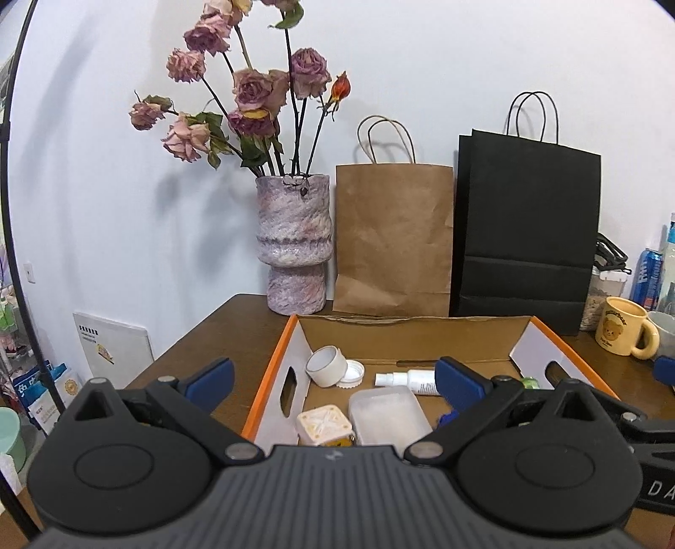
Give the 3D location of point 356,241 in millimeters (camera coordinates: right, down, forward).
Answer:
(36, -70, 553)

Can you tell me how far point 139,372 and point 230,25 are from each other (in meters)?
0.979

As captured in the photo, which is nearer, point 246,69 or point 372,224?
point 246,69

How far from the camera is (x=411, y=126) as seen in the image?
52.0 cm

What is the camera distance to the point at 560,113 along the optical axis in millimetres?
443

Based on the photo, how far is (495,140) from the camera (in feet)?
1.346

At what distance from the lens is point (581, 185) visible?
38.6 centimetres

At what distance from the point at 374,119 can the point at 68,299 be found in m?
1.176

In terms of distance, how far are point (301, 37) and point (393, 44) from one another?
0.609 ft

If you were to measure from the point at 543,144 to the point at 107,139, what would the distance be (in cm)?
101.6

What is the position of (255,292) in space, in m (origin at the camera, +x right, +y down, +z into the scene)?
(-0.179, 0.023, 0.685)

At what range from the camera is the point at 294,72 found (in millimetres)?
349

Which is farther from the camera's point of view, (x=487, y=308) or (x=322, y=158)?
(x=322, y=158)

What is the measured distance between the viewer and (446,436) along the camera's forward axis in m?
0.065

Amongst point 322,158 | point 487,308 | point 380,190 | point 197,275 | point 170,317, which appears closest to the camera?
point 487,308

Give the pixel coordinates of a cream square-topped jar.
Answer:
(323, 427)

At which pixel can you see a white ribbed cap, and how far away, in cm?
(353, 375), 35.8 cm

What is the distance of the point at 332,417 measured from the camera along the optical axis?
0.881ft

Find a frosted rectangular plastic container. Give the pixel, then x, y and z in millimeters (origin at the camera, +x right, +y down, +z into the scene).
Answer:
(388, 415), at (47, 120, 261)

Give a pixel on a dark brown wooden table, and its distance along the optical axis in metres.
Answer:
(236, 320), 0.535 metres

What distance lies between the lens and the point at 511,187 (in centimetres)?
42.3

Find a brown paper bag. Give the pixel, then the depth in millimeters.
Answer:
(392, 240), 526 millimeters

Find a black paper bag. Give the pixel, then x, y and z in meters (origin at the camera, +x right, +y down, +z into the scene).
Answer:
(527, 236), at (0.308, -0.073, 0.436)
